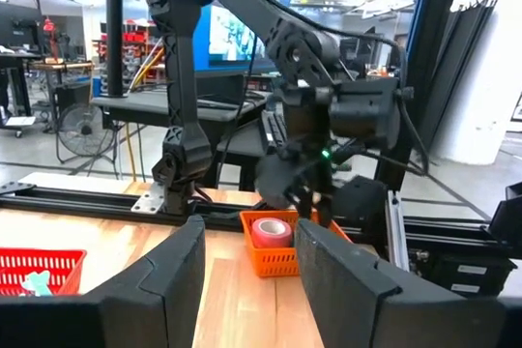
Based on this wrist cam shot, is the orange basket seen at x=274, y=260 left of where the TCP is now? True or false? False
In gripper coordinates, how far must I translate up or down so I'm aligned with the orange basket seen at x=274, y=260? 8.2 inches down
